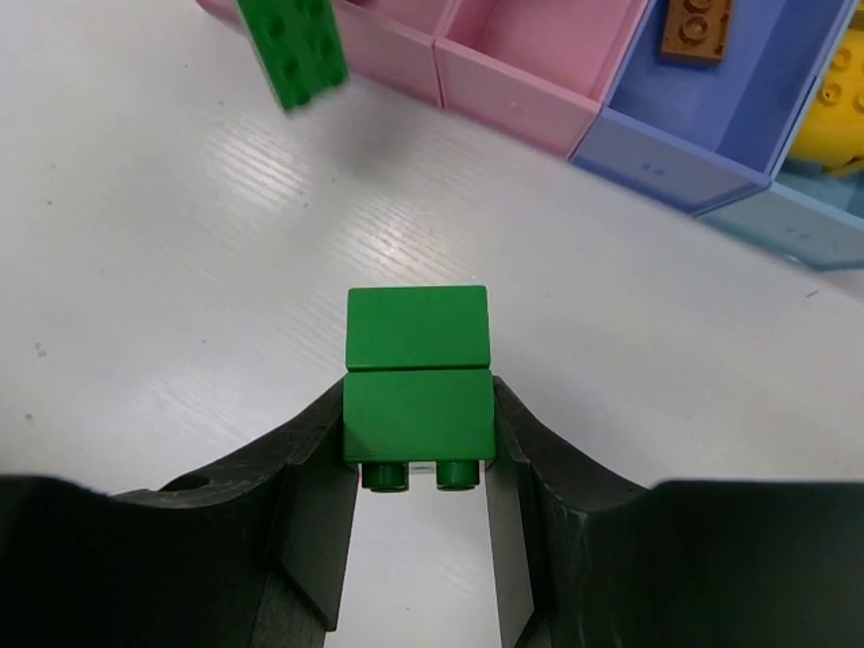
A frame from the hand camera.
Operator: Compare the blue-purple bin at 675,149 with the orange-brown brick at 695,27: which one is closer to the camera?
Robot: The blue-purple bin
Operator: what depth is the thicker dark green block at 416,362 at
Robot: 112 millimeters
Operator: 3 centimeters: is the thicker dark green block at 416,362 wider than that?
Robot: No
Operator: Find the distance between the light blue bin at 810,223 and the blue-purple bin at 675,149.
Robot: 70 millimeters
